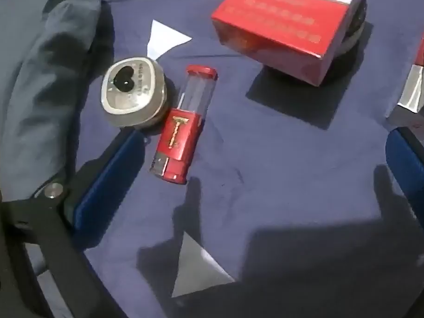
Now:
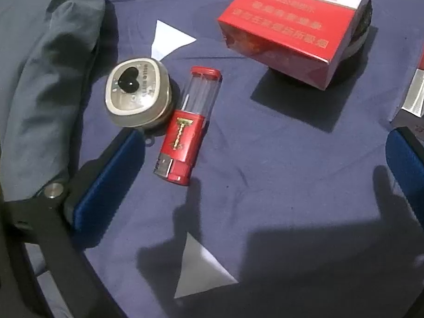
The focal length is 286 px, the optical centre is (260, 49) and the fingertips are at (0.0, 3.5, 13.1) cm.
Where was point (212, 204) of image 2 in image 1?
[208, 203]
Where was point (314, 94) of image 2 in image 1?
[309, 91]
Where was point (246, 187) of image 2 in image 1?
[242, 185]
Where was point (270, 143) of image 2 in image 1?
[266, 141]
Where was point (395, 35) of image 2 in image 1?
[390, 31]
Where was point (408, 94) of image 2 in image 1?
[405, 90]
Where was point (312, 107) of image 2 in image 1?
[308, 104]
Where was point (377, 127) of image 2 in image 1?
[374, 124]
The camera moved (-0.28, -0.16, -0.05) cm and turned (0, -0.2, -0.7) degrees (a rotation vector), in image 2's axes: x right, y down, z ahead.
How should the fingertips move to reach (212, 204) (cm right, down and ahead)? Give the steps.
Match in image 1: (208, 203)
Lens distortion: too large to triangulate
Depth ~ 14.0 cm
Right of the camera ~ -2.6 cm
Down from the camera ~ 8.6 cm
Offset = (right, down, depth) - fingertips = (-2.6, 8.6, 14.0) - (0.0, 3.5, 13.1) = (-2.6, 5.1, 0.9) cm
Between the fingers? no
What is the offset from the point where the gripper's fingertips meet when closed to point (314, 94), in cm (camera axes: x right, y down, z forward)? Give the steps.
Match in image 1: (309, 91)
Lens distortion: small
Without the rotation = (309, 91) rotated by (0, 0.2, 0.7) degrees = (310, 92)
Disparity in x = 310 - 314 = -4 px, too small to triangulate
Depth ~ 17.4 cm
Right of the camera = (x - centre x) * depth / focal length = (314 - 260) * 17.4 / 286 = 3.3 cm
Down from the camera = (y - centre y) * depth / focal length = (94 - 49) * 17.4 / 286 = 2.7 cm
Offset = (right, down, depth) - fingertips = (3.3, 2.7, 17.4) - (0.0, 3.5, 13.1) = (3.3, -0.8, 4.3) cm
Between the fingers? no
